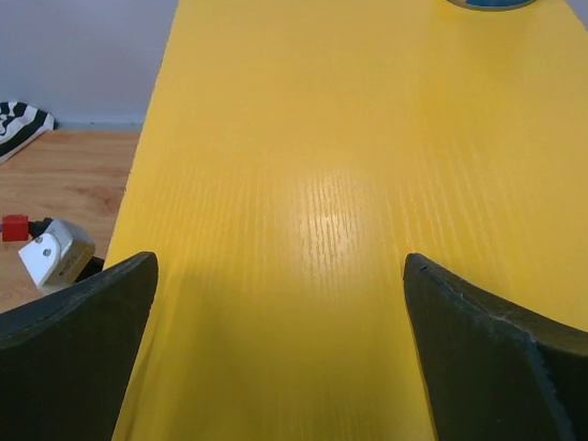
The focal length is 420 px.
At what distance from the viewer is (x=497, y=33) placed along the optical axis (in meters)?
0.224

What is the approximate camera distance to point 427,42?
0.226 metres

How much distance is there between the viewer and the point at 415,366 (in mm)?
134

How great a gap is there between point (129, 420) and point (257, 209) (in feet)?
0.291

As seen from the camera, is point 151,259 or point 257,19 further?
point 257,19

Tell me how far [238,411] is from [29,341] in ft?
0.235

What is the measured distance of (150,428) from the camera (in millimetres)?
132

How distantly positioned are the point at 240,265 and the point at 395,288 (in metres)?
0.059

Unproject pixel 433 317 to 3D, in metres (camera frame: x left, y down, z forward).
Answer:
(-0.040, 0.028, 0.120)

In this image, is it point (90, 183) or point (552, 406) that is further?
point (90, 183)

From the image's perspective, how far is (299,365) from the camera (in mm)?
138

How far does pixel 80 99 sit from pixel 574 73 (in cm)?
76.7

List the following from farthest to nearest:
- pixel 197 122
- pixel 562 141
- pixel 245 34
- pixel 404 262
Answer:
pixel 245 34
pixel 197 122
pixel 562 141
pixel 404 262

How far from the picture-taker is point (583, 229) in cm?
15.3

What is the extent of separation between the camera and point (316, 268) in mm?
157

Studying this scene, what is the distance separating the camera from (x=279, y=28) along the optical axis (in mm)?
250

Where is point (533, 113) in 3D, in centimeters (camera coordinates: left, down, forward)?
(-11.0, -4.9, 18.8)

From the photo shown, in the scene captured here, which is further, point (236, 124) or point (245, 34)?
point (245, 34)

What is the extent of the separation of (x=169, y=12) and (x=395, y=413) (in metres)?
0.604

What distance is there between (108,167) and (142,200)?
0.572 meters

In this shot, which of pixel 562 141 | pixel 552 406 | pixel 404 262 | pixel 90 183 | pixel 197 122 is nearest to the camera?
pixel 552 406

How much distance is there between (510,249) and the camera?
0.152 metres

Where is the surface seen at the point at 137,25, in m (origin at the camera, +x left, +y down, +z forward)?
(0.229, -0.286, 0.599)
